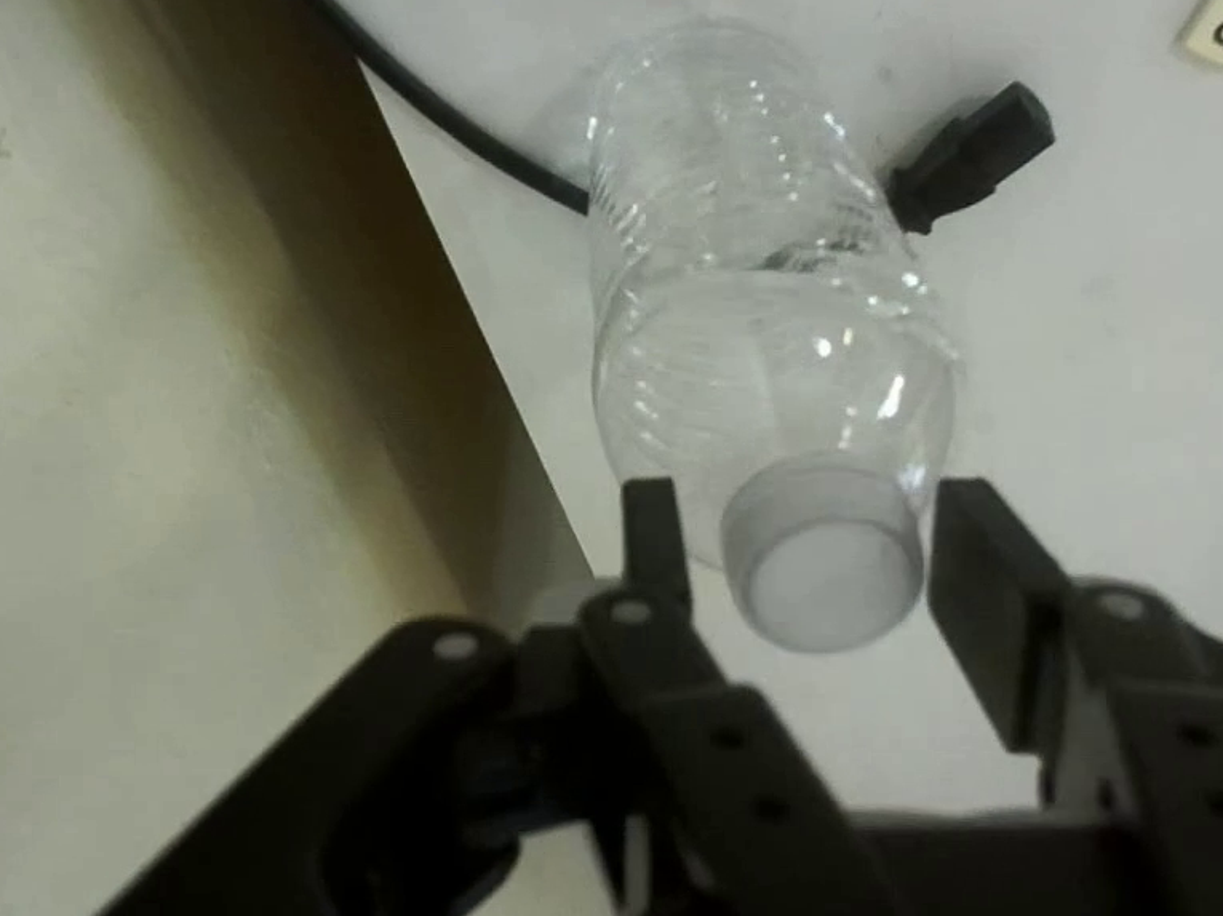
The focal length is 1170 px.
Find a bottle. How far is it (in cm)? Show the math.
Position in the image: (776, 362)
Edge pixels: (597, 339), (942, 333)
Apparent span = √((942 - 597)² + (339 - 333)²) = 345 px
Physical span ≈ 5.9 cm
Depth = focal length · physical span / apparent span = 1170 · 5.9 / 345 = 20.0 cm
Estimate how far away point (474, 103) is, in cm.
33.4
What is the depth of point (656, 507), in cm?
15.4
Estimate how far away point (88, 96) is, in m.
0.312
